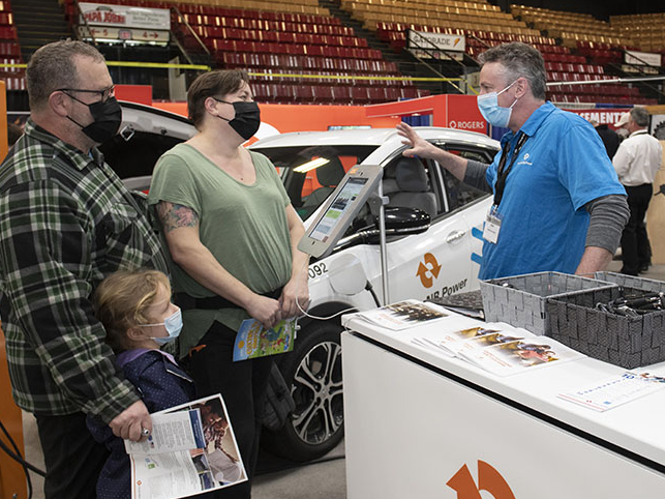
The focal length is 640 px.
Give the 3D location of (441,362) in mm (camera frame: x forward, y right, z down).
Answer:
(1503, 252, 263)

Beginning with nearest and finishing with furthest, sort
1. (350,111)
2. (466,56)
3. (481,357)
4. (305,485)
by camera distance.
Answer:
(481,357) → (305,485) → (350,111) → (466,56)

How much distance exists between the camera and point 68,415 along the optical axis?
1.61 metres

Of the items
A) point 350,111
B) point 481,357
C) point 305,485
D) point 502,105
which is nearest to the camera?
point 481,357

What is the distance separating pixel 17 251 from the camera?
143cm

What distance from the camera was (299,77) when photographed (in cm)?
1061

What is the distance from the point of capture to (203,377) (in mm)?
2049

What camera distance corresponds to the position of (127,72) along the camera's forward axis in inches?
347

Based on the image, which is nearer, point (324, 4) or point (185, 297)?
point (185, 297)

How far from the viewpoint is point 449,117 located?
6.59 m

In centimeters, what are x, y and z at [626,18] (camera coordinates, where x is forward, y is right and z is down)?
(2312, 1056, -833)

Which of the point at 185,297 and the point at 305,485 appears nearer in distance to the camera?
the point at 185,297

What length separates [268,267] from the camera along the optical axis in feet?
6.84

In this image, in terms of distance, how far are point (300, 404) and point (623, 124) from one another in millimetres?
7021

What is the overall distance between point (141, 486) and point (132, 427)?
0.46 ft

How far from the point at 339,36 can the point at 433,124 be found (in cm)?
900

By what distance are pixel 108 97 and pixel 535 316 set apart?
1253 mm

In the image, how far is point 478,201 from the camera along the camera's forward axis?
3601 millimetres

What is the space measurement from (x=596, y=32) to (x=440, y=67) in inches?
359

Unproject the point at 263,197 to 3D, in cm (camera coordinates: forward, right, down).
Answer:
(209, -23, -17)

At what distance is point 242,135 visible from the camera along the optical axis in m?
2.12

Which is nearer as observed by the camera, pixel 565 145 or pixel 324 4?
pixel 565 145

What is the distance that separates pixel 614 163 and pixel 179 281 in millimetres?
6354
